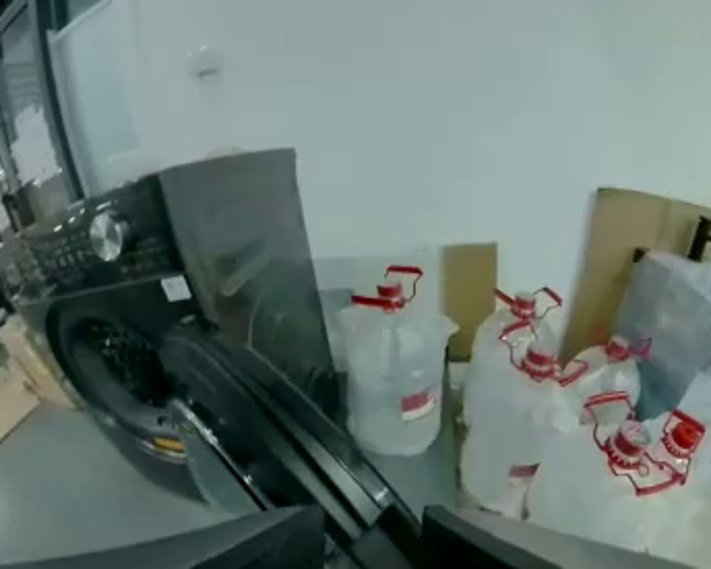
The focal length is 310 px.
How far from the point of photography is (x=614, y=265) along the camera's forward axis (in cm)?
98.6

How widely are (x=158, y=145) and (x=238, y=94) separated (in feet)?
1.335

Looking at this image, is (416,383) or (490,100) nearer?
(416,383)

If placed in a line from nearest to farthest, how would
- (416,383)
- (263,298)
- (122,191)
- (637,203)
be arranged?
(122,191)
(263,298)
(416,383)
(637,203)

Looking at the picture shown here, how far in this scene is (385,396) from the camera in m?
0.764

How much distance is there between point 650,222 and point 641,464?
3.135ft

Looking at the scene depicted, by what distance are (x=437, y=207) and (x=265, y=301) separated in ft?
2.364

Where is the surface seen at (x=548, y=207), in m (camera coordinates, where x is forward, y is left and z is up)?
(0.987, -0.658, 0.289)

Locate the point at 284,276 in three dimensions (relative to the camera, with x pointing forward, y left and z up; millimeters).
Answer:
(693, 157, 20)

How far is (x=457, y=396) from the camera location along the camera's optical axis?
1.104 metres

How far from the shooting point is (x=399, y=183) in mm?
1065

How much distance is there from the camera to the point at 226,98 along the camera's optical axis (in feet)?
3.429

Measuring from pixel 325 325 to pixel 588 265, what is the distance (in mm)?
987

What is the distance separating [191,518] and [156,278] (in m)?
0.776

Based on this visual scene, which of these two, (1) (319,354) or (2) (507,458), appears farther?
(1) (319,354)

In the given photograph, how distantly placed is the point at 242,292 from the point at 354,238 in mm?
699

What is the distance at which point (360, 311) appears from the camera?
2.549ft

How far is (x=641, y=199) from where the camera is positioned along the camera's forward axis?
0.877 meters

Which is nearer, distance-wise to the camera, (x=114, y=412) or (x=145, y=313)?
(x=145, y=313)

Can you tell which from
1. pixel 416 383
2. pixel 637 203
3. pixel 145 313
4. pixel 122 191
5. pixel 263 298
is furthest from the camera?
pixel 637 203

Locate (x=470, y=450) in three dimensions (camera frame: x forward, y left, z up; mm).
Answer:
(730, -311, -439)

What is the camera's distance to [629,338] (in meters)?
0.924

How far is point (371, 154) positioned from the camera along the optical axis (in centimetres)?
104.7
